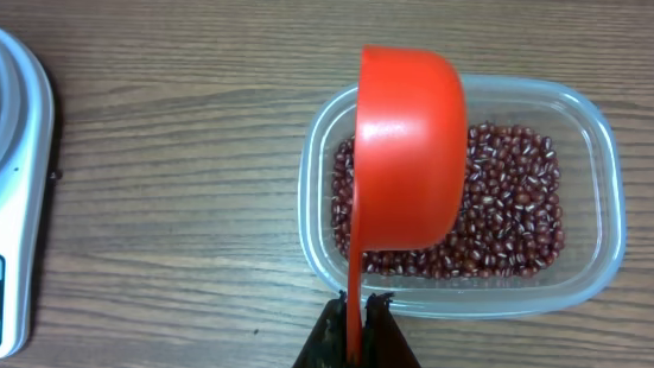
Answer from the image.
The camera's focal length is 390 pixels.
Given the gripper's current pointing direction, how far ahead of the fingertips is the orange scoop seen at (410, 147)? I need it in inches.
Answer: 0.6 inches
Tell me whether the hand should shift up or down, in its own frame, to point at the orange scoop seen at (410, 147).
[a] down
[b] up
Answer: b
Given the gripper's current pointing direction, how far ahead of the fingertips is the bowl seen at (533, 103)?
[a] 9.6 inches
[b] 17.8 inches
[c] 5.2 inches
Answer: c
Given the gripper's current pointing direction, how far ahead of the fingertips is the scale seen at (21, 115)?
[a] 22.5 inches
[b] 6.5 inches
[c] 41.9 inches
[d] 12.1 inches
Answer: b
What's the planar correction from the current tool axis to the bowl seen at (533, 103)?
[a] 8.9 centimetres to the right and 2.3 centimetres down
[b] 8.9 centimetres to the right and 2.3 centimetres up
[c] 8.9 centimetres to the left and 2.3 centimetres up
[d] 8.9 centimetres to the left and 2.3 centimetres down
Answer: b
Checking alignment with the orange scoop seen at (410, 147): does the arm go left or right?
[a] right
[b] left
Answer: a
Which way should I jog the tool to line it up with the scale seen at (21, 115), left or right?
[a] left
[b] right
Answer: a
